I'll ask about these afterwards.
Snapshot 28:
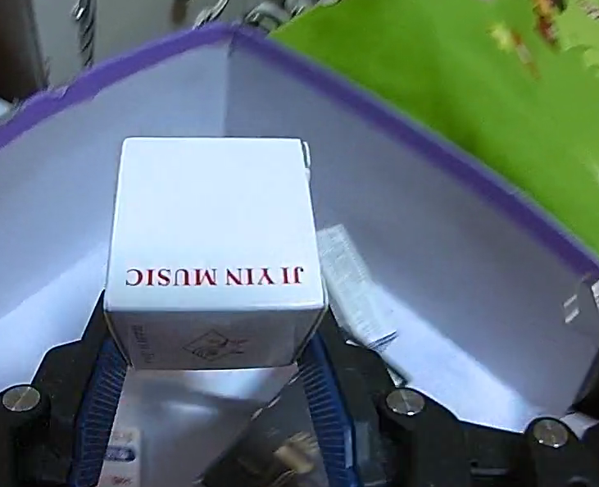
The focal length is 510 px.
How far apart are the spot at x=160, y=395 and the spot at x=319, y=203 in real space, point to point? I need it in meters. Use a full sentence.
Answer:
The spot at x=160, y=395 and the spot at x=319, y=203 sit about 0.143 m from each other.
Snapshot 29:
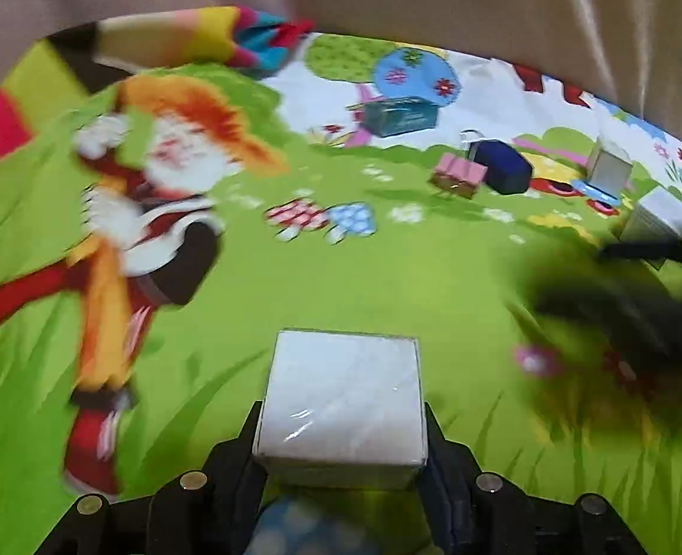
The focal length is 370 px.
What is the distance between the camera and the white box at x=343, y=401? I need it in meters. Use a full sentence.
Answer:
The distance between the camera and the white box at x=343, y=401 comes out to 0.090 m.
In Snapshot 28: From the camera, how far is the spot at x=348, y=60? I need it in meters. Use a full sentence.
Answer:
The distance between the camera and the spot at x=348, y=60 comes out to 0.245 m.
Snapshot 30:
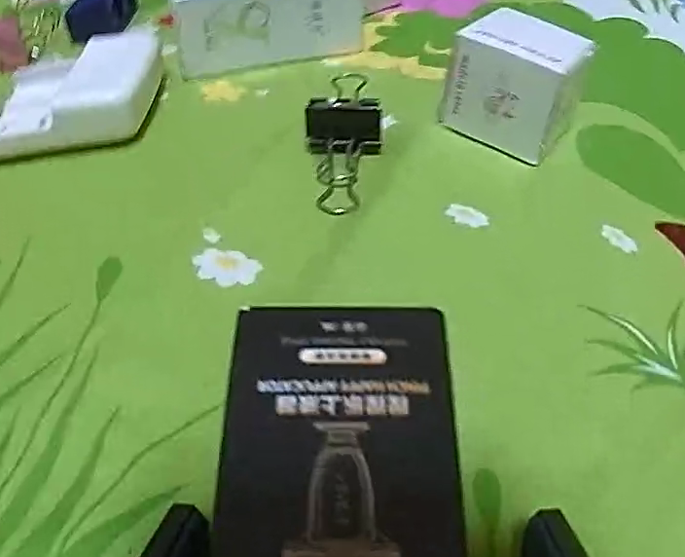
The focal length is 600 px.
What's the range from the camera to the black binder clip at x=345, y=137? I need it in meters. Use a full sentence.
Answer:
The black binder clip at x=345, y=137 has a depth from the camera of 0.206 m.
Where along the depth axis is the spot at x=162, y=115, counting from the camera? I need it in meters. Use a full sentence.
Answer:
From the viewpoint of this photo, the spot at x=162, y=115 is 0.233 m away.
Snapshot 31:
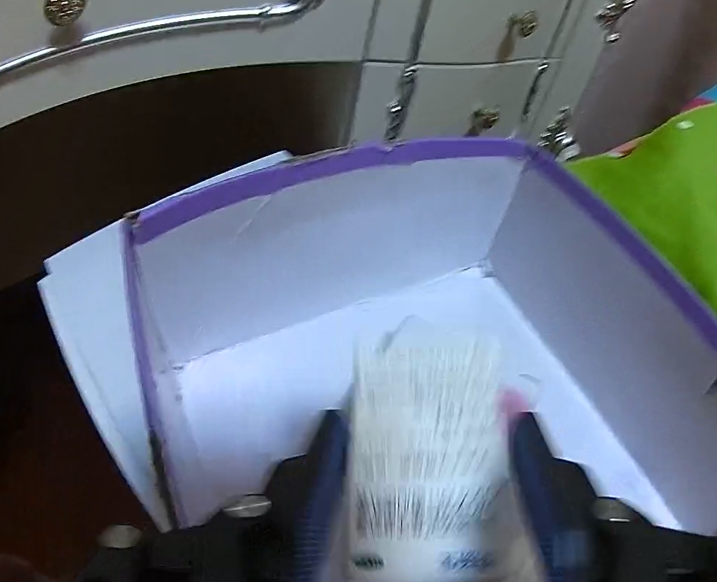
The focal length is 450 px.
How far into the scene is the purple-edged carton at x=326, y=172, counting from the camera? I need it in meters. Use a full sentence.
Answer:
Measured from the camera, the purple-edged carton at x=326, y=172 is 0.221 m away.
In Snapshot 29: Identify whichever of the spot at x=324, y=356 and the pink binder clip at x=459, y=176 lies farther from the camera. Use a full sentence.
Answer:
Looking at the spot at x=324, y=356 and the pink binder clip at x=459, y=176, the one further back is the pink binder clip at x=459, y=176.
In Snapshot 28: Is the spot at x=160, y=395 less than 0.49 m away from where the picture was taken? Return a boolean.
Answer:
True
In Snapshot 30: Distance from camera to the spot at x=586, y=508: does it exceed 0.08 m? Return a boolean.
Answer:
True
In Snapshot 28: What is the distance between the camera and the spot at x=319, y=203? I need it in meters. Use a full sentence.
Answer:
In camera coordinates, the spot at x=319, y=203 has a depth of 0.300 m.
